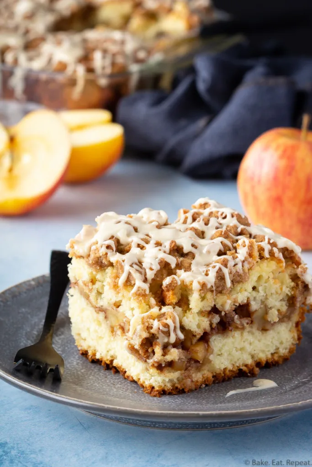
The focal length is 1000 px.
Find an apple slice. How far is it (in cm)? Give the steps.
Location: (94, 151)
Edges: (66, 181), (118, 124)
Size in pixels = √((118 - 66)² + (181 - 124)²) = 77 px
Physical size ≈ 5.0 cm
Depth = focal length × physical size / size in pixels = 1000 × 5.0 / 77 = 64.9 cm
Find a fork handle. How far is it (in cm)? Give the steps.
Location: (55, 291)
Edges: (47, 340), (62, 251)
Size in pixels = √((62 - 47)² + (340 - 251)²) = 90 px
Physical size ≈ 3.9 cm
Depth = focal length × physical size / size in pixels = 1000 × 3.9 / 90 = 43.3 cm
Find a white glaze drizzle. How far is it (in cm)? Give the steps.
Location: (256, 387)
Edges: (225, 395), (275, 382)
Size in pixels = √((275 - 225)² + (395 - 382)²) = 52 px
Physical size ≈ 2.0 cm
Depth = focal length × physical size / size in pixels = 1000 × 2.0 / 52 = 38.5 cm
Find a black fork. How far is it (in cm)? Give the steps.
Location: (44, 344)
Edges: (41, 375), (63, 251)
Size in pixels = √((63 - 41)² + (375 - 251)²) = 126 px
Physical size ≈ 5.1 cm
Depth = focal length × physical size / size in pixels = 1000 × 5.1 / 126 = 40.5 cm
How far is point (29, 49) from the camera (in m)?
0.71
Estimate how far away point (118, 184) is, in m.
0.67
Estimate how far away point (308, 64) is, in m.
0.73
